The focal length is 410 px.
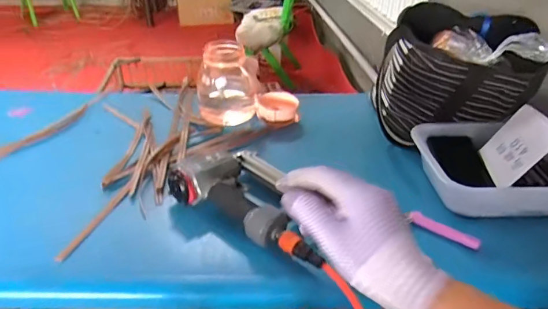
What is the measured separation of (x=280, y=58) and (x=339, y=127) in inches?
58.43

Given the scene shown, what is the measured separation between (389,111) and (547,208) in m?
0.320

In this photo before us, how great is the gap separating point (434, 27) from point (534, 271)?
1.386 ft

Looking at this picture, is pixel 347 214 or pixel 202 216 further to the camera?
pixel 202 216

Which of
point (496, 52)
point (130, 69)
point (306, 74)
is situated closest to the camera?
point (496, 52)

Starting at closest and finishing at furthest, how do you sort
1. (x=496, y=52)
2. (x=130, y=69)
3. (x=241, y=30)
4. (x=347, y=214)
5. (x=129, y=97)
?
(x=347, y=214) → (x=496, y=52) → (x=129, y=97) → (x=130, y=69) → (x=241, y=30)

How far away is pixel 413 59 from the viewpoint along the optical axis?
692 millimetres

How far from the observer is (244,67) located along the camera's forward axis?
0.804m

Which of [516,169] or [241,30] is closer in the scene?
[516,169]

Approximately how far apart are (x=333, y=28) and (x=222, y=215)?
5.530ft

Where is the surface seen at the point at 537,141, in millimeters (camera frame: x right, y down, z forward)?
(377, -19, 589)

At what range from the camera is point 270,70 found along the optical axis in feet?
6.813

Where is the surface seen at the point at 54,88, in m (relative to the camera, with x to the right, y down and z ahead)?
(-1.144, -0.344, 2.140)

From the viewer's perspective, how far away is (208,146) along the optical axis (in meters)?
0.786

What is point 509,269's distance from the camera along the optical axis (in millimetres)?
562

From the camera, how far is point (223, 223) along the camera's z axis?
58.6 centimetres

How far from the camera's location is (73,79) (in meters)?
2.328

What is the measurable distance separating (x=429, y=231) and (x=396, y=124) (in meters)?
0.272

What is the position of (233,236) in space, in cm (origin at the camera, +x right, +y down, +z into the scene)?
(-5.5, 11.4, 56.8)

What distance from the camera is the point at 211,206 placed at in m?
0.608

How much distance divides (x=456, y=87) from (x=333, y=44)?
1506mm

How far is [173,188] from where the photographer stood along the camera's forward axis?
61.3 cm

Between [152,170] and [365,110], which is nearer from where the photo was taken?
[152,170]
